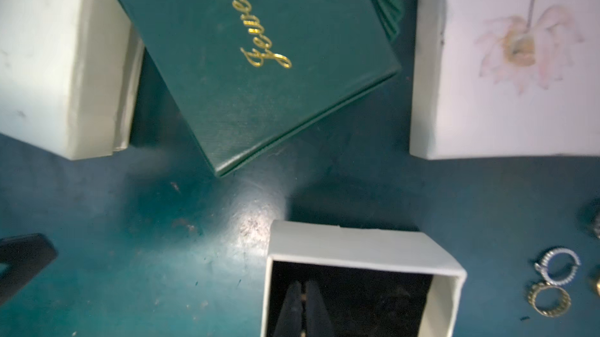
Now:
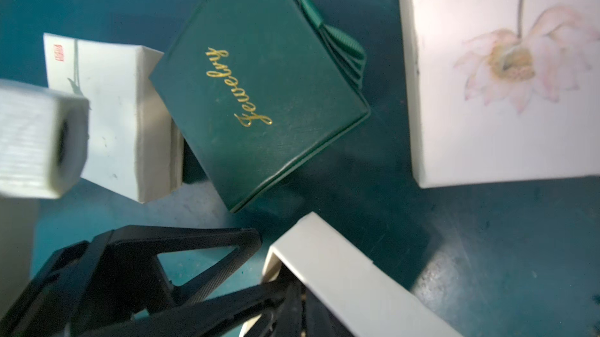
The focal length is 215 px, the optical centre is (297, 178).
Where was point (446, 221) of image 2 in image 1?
[433, 198]
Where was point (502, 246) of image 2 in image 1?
[474, 220]
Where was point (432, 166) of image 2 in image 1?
[443, 137]
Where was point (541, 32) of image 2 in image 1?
[544, 25]
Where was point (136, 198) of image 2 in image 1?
[63, 151]
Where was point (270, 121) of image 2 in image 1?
[288, 64]
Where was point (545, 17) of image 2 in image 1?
[548, 13]
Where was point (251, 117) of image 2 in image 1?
[264, 55]
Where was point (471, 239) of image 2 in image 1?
[451, 214]
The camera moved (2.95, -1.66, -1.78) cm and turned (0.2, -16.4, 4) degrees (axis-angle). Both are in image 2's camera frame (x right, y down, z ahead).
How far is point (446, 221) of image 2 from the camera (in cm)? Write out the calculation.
Match in image 1: (433, 198)
Lens distortion: small
Corrected for the turn = (433, 198) rotated by (-0.2, 16.4, -4) degrees = (543, 190)
Parallax in x = 543 - 446 = 97 px
Pixels from centre = 543 - 297 = 246 px
Depth = (focal length * move right - pixels from centre * move ahead) / parallax = (215 * 2.95 - 246 * (-1.78)) / 97 = (634.25 - (-437.88)) / 97 = 1072.13 / 97 = 11.1 cm
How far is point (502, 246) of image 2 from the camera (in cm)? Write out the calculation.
Match in image 1: (474, 220)
Lens distortion: small
Corrected for the turn = (474, 220) rotated by (-0.2, 16.4, -4) degrees = (618, 217)
Parallax in x = 618 - 502 = 116 px
Pixels from centre = 618 - 297 = 321 px
Depth = (focal length * move right - pixels from centre * move ahead) / parallax = (215 * 2.95 - 321 * (-1.78)) / 116 = (634.25 - (-571.38)) / 116 = 1205.63 / 116 = 10.4 cm
